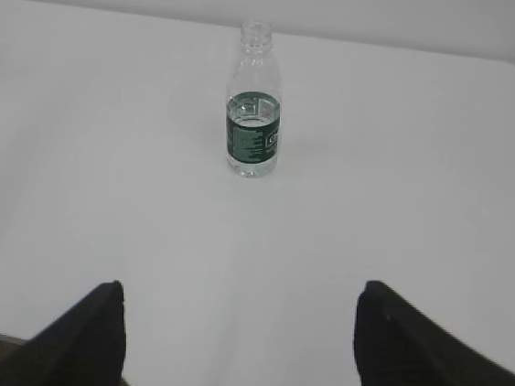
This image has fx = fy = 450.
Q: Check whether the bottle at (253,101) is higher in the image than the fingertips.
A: yes
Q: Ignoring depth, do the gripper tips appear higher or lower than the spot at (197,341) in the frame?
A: higher
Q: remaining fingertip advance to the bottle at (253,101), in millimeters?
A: 347mm
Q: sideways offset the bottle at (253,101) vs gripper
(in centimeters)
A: right: 2.2cm
